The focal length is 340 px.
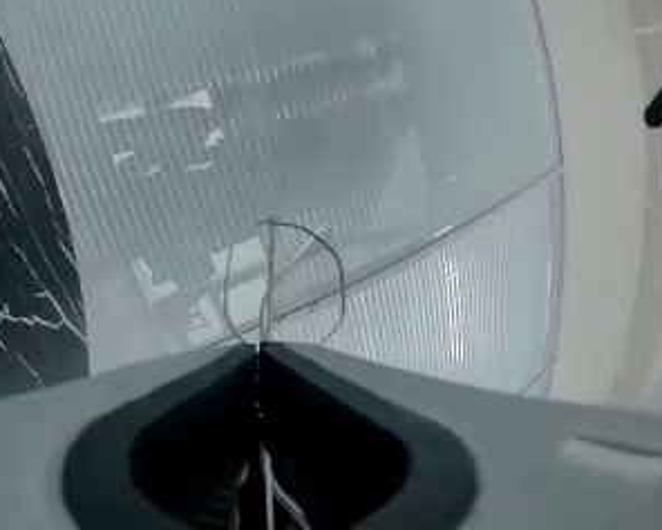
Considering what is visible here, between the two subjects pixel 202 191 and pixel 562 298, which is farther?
pixel 562 298

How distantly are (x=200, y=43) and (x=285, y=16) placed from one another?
8.79 inches

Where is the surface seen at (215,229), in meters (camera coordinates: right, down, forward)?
(-0.262, -0.077, 0.740)

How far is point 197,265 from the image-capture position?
0.747 m

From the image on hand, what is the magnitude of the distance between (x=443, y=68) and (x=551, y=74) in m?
0.644

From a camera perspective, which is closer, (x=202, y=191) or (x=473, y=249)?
(x=202, y=191)

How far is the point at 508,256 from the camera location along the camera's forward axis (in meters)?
1.292

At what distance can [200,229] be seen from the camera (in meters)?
0.722

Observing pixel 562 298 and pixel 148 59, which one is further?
pixel 562 298

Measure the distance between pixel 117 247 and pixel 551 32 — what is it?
1690 mm

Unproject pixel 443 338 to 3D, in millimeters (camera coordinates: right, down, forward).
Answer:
(403, 268, 1239)

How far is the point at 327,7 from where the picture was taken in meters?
0.692

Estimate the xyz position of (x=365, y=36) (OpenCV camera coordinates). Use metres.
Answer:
(0.115, -0.588, 0.762)

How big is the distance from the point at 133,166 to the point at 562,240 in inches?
68.53

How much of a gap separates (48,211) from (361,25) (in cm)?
85.5

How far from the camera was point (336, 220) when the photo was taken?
88.0 cm

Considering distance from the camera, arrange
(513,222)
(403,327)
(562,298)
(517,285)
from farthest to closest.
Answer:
1. (562,298)
2. (517,285)
3. (513,222)
4. (403,327)

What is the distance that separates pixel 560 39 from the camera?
42.42 inches

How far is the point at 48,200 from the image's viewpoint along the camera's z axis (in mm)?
459

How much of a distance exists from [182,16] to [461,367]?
1.492 metres

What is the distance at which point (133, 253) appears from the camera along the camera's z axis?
668 millimetres

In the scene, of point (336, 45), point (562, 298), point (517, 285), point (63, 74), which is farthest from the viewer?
point (562, 298)

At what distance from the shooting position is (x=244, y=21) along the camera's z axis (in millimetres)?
616
